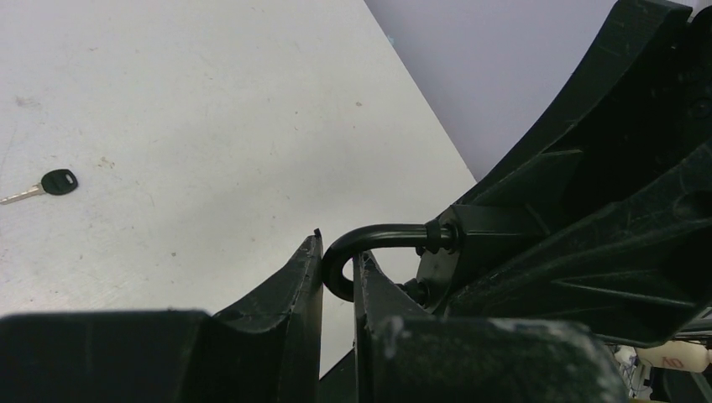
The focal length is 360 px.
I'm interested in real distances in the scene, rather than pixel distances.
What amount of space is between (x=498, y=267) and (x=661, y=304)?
2.09 inches

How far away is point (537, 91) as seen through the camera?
0.66 m

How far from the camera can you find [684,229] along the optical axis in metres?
0.10

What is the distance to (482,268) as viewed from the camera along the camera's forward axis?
133mm

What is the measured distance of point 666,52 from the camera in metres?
0.12

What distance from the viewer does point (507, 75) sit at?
678 millimetres

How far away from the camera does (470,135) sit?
77.1 cm

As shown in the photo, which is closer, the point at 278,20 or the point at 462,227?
the point at 462,227

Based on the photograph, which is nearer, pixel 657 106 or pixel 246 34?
pixel 657 106

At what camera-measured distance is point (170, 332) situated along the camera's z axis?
1.30 inches

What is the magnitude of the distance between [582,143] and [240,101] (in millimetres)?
477

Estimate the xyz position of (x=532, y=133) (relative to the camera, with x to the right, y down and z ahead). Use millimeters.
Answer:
(69, -28, 141)

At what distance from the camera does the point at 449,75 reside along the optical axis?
75.2 centimetres

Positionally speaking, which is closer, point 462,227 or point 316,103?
point 462,227

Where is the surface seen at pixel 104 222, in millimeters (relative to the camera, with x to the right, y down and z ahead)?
(-267, 18, 385)

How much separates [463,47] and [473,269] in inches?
27.20

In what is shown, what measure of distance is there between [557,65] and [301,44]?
0.44 meters

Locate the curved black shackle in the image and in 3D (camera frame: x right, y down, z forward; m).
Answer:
[369, 246], at (0.006, 0.014, 0.130)
